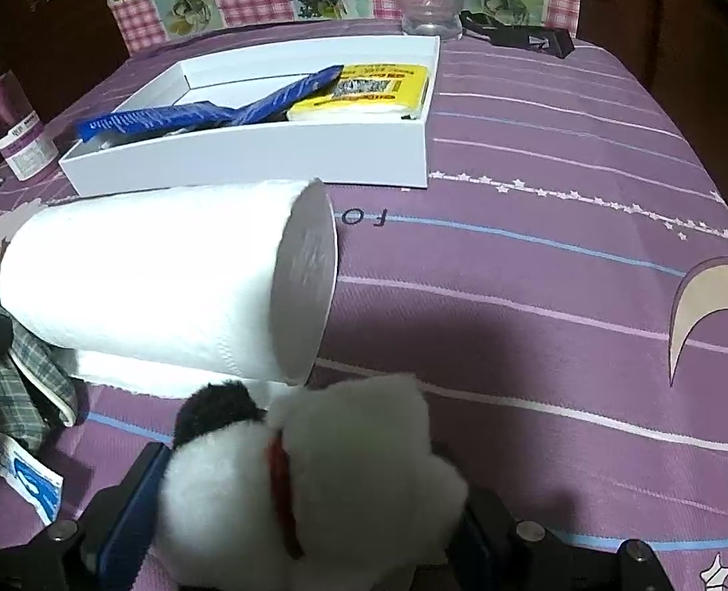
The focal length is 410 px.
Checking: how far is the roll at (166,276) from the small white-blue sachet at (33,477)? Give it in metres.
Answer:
about 0.109 metres
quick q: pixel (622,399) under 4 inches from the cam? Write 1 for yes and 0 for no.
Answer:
0
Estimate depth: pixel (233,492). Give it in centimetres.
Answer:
about 7.9 centimetres
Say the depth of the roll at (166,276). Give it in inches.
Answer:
about 4.4 inches
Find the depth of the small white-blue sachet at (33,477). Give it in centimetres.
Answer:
about 11.4 centimetres
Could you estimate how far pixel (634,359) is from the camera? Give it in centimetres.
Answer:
about 14.2 centimetres
